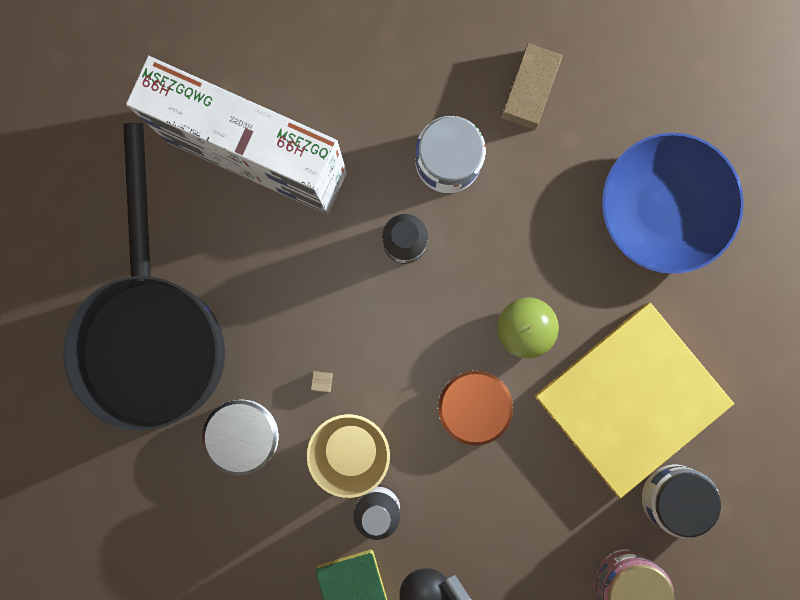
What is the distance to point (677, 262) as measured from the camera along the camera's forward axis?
1.813m

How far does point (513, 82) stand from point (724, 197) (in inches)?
10.83

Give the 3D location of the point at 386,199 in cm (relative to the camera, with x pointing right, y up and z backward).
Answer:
(-1.6, 11.6, -184.2)

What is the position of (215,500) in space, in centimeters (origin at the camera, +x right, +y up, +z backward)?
(-21.2, -23.1, -183.1)

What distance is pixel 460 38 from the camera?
72.78 inches

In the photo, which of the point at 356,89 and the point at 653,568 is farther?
the point at 356,89

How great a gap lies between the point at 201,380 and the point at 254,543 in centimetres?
19.7

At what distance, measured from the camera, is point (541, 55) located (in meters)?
1.802

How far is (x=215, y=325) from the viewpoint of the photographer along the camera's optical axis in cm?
177.4

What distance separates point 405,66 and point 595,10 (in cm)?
23.1

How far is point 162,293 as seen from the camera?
72.22 inches

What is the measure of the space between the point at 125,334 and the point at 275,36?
15.22 inches

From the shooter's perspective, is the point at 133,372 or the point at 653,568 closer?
the point at 653,568

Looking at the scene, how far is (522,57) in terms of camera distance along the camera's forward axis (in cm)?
181.9

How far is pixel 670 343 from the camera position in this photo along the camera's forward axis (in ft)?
5.917

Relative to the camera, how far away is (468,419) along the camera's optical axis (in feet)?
5.902
